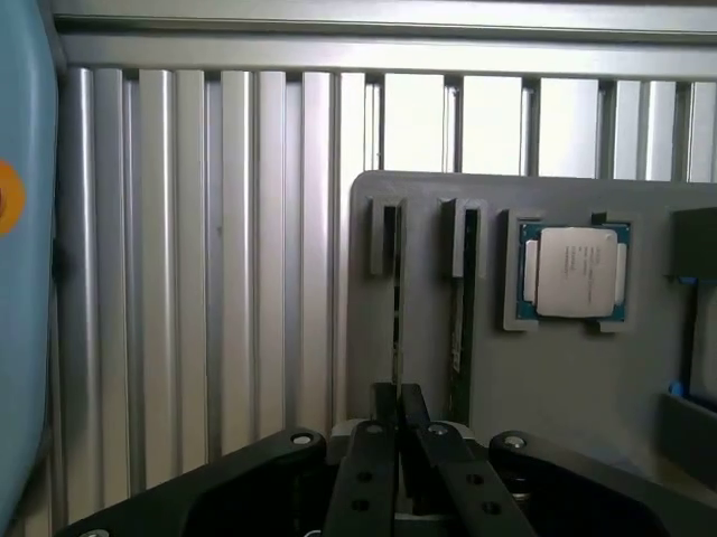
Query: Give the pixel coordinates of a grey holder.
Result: column 560, row 379
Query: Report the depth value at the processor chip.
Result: 20.3 centimeters
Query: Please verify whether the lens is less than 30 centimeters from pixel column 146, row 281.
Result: yes
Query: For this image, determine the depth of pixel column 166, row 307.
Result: 22.2 centimeters
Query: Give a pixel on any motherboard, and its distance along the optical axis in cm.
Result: I can't spot any motherboard.
